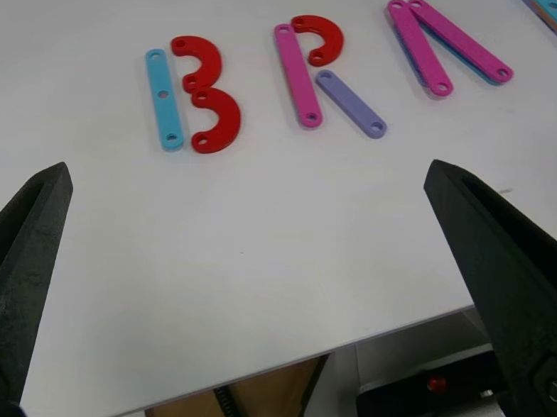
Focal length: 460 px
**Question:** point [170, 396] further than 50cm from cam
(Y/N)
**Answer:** N

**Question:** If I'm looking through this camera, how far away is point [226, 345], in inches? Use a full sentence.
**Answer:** The depth of point [226, 345] is 12.3in.

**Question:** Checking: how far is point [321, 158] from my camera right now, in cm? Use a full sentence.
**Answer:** From the viewpoint of this photo, point [321, 158] is 38.8cm away.

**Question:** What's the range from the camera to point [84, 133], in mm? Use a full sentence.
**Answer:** In camera coordinates, point [84, 133] has a depth of 386mm.

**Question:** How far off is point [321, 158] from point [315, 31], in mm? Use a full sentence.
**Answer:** The distance from point [315, 31] to point [321, 158] is 148mm.

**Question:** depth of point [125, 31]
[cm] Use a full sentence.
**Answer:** In this image, the depth of point [125, 31] is roughly 44.7cm.

